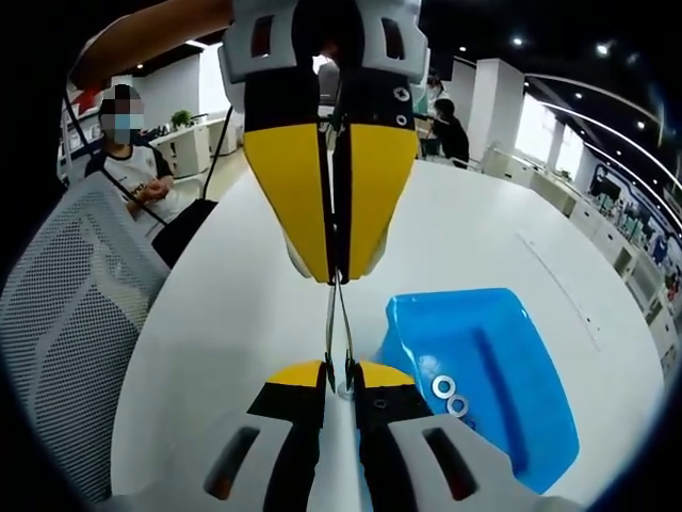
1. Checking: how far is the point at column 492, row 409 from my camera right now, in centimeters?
12.1 cm.
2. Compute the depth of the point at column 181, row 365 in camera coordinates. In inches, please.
5.3 in.
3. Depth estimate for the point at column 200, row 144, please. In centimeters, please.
247.9 cm.
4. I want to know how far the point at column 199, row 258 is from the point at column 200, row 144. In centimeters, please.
338.7 cm.
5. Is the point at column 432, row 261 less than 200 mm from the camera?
No.
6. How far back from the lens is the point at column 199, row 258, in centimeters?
23.4 cm.
